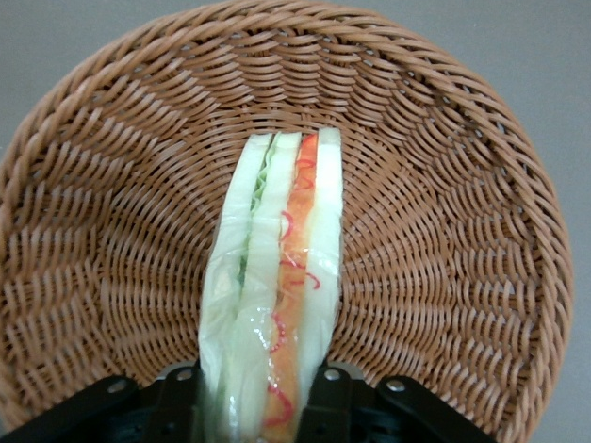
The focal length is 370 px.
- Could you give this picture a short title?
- Wrapped Sandwich over a Wicker Basket
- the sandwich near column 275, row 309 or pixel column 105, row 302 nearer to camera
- The sandwich near column 275, row 309 is nearer.
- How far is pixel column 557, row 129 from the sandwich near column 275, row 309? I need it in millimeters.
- Straight line: 218 millimeters.
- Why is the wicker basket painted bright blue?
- It isn't blue; it's brown.
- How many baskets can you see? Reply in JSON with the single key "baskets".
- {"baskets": 1}
